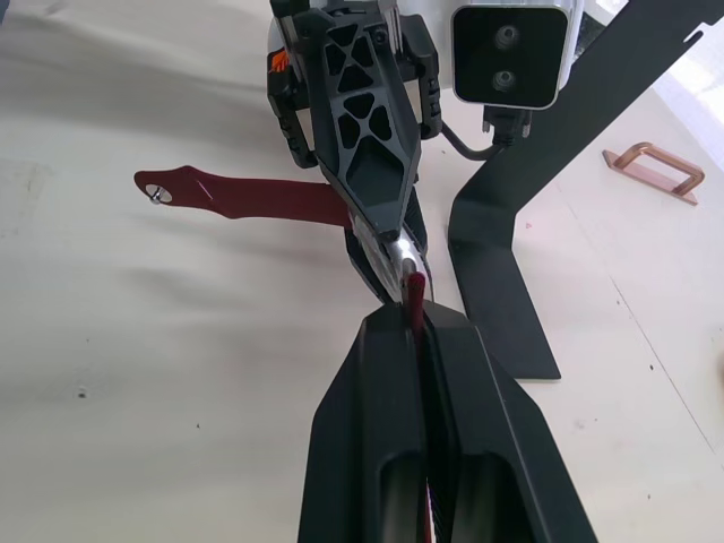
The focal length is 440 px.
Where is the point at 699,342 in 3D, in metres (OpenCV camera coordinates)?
(0.274, 0.059, 0.357)

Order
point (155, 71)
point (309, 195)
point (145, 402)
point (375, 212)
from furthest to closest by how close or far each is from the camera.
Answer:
point (155, 71) → point (145, 402) → point (309, 195) → point (375, 212)

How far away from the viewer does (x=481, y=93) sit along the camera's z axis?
0.176m

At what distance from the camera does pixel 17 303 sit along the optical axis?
0.168 m

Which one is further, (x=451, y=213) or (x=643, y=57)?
(x=451, y=213)

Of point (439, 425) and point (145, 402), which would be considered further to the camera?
point (145, 402)

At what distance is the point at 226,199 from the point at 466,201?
0.181 metres

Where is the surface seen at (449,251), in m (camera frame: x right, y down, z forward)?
(0.057, -0.011, 0.291)

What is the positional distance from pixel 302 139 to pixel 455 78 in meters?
0.065

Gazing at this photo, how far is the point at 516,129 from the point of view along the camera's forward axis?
0.672ft

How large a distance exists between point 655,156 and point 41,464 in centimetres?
56.4

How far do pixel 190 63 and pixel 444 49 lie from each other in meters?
0.190

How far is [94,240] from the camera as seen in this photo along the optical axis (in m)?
0.194

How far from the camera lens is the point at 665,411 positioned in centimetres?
29.2

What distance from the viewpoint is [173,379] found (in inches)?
6.93

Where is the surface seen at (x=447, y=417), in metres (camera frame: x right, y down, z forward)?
(0.012, 0.021, 0.062)

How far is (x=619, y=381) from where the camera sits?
0.948 ft

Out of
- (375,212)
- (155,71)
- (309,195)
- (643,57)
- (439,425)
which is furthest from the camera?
(155,71)

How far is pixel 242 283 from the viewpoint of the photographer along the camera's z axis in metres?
0.212

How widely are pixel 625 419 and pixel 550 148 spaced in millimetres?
171

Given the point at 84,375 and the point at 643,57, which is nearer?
the point at 84,375

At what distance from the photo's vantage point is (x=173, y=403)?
172 mm

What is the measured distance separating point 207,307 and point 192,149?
0.323 feet
